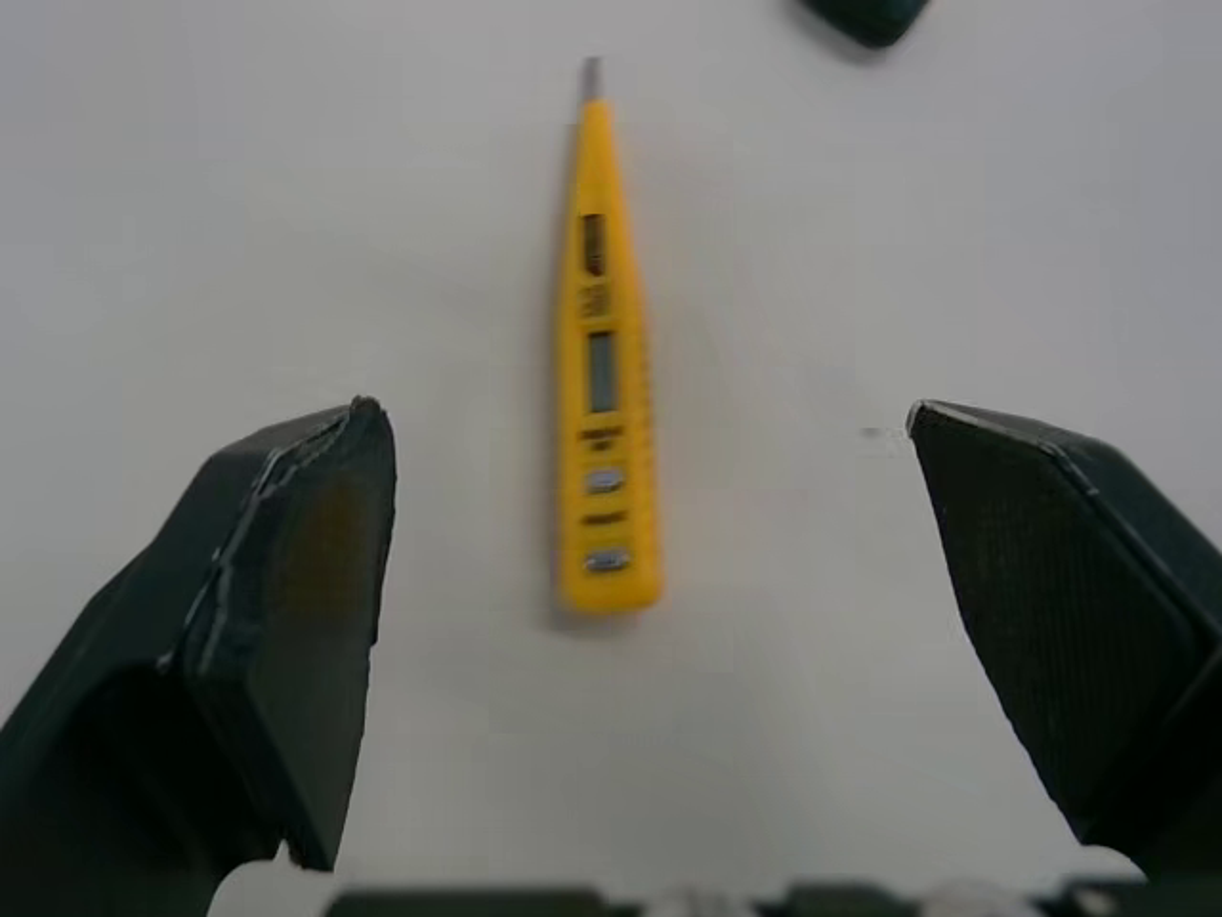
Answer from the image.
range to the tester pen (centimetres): 14.1
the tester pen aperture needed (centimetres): 1.7
